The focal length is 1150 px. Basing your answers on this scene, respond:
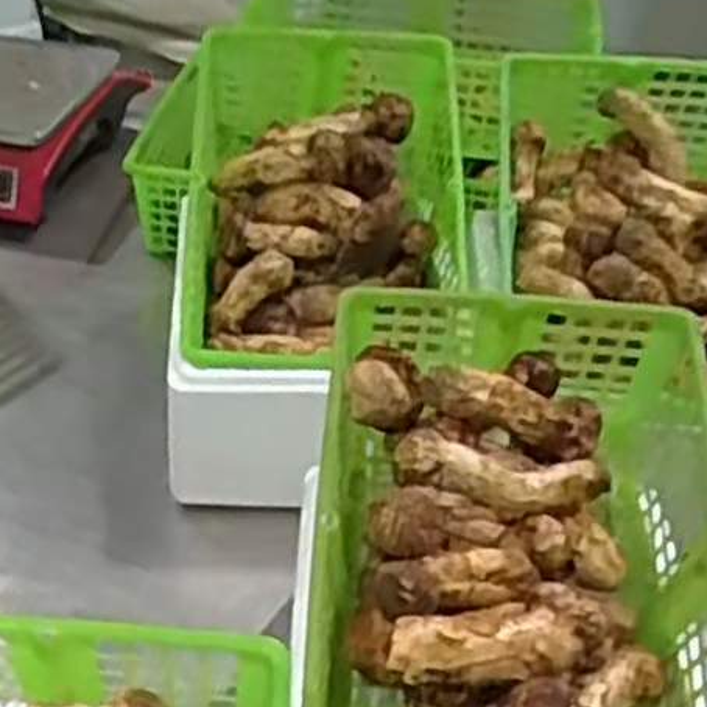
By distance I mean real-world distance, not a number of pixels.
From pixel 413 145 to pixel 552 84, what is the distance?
0.14 meters

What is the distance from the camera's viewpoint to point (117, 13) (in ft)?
8.20

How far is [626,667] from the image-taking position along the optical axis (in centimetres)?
60.8

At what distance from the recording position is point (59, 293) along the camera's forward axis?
1.09 metres

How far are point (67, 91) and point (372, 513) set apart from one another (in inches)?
27.79

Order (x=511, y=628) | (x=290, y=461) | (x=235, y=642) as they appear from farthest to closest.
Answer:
(x=290, y=461), (x=511, y=628), (x=235, y=642)

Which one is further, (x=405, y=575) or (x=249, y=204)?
(x=249, y=204)

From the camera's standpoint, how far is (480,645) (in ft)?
1.89

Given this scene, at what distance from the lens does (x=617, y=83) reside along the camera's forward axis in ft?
3.19

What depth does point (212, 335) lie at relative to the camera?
90.6 centimetres

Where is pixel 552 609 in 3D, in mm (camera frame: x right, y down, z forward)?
(101, 132, 602)

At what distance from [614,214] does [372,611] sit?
430 mm

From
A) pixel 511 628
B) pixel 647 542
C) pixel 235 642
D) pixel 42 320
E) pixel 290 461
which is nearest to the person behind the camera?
pixel 235 642

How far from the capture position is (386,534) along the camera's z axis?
617mm

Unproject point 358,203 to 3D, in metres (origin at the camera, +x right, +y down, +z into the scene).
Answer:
(0.002, -0.113, 0.912)

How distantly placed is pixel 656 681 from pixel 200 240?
19.21 inches

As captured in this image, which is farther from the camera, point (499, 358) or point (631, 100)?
point (631, 100)

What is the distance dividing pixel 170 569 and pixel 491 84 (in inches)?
20.14

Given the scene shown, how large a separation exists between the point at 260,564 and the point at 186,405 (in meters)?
0.14

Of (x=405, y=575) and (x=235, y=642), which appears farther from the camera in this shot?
(x=405, y=575)

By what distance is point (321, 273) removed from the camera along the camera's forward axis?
3.149 ft

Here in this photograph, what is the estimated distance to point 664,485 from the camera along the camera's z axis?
2.506 ft

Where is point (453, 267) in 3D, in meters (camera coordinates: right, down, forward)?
(0.075, -0.065, 0.931)
